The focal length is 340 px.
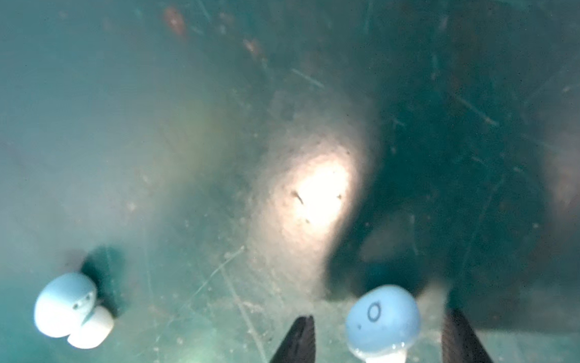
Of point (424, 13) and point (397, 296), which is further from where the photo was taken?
point (397, 296)

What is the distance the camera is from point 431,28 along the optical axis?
6.4cm

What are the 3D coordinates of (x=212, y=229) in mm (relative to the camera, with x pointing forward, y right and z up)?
(113, -21, -12)

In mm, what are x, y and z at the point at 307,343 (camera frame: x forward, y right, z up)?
(96, 6, -39)

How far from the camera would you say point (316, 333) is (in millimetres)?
117

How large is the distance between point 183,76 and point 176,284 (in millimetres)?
69

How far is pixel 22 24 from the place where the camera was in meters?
0.10

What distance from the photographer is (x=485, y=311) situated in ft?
0.29

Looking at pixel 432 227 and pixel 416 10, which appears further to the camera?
pixel 432 227

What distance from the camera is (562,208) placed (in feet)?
0.23

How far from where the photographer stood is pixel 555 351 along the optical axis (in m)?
0.09

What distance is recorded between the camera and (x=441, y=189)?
7.8 centimetres

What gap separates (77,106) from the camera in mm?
110

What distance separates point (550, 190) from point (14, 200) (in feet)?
0.54

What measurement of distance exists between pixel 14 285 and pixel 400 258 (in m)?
0.15

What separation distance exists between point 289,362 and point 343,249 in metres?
0.03

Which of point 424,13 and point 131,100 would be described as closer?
point 424,13

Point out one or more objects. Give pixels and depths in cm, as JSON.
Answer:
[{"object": "pale blue earbud", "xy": [381, 320], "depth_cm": 8.9}]
